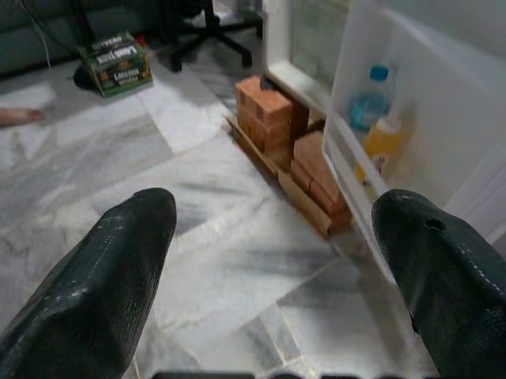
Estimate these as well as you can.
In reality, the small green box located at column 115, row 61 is 22.9 cm wide.
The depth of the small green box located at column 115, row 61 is 125.6 cm.
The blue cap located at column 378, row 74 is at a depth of 52.8 cm.
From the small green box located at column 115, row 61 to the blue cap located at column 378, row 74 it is 109.2 cm.
